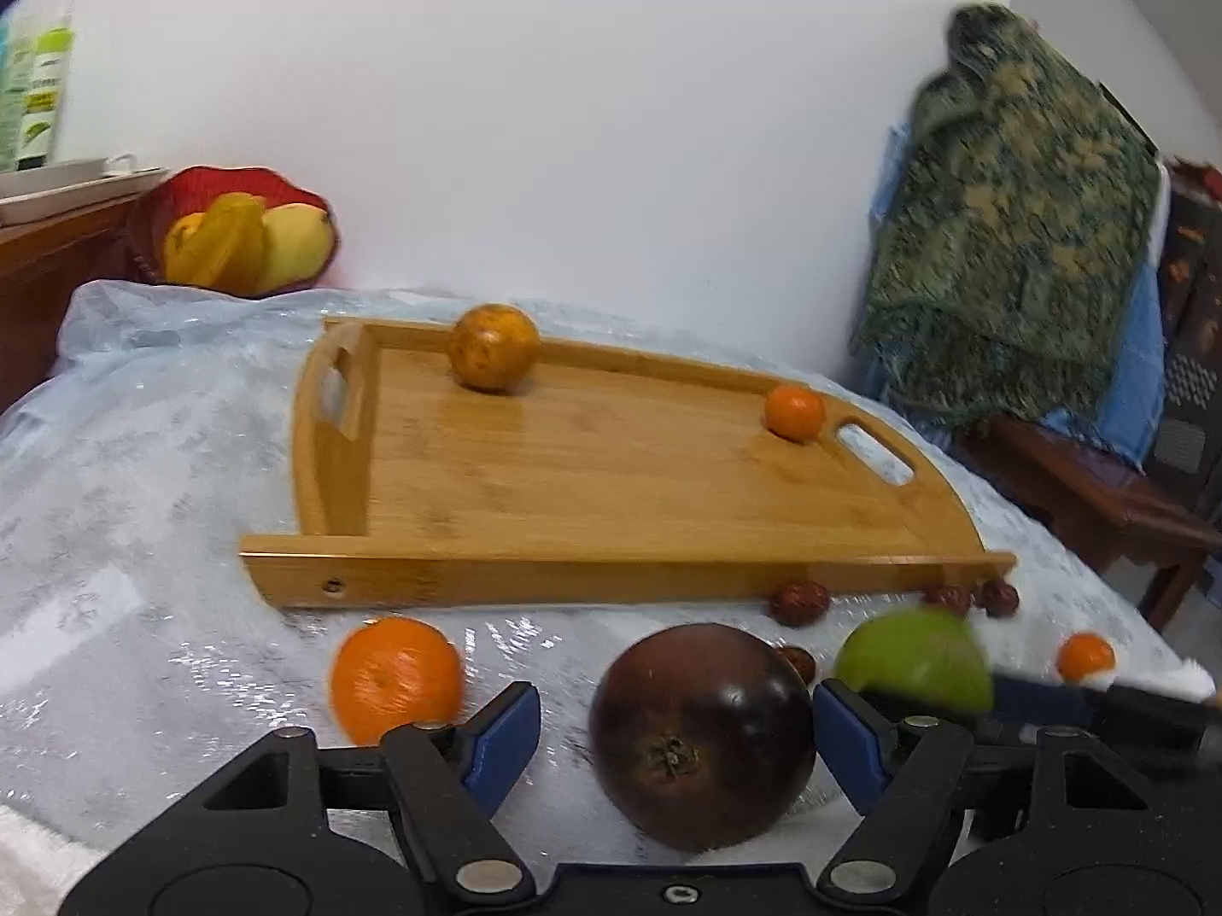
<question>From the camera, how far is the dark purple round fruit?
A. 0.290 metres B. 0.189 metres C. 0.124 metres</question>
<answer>C</answer>
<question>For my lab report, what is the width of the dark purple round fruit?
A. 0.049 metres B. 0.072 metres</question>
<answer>A</answer>
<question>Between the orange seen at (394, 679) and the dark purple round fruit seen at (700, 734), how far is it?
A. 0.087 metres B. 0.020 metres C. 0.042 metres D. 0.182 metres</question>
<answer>A</answer>
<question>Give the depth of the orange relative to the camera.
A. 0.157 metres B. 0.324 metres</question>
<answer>A</answer>
